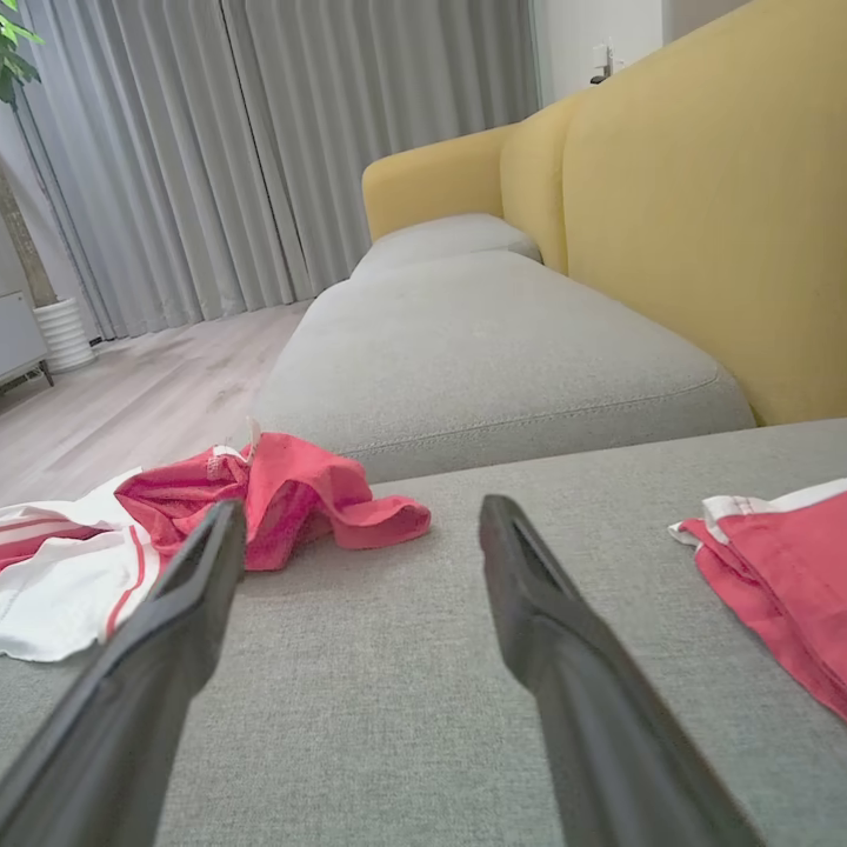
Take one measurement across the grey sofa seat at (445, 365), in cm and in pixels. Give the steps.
Physical size ~ 49.9 cm
Opposite edges: (262, 392), (670, 332)
Size in pixels = sqrt((670 - 262)**2 + (392 - 332)**2) = 412 px
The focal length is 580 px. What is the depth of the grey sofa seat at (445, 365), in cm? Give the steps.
Depth = focal length * physical size / size in pixels = 580 * 49.9 / 412 = 70.2 cm
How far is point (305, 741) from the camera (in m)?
0.22
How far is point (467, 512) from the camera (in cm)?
34.6
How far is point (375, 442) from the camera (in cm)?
59.0
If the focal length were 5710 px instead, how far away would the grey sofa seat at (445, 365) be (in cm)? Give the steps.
Depth = focal length * physical size / size in pixels = 5710 * 49.9 / 412 = 691.6 cm
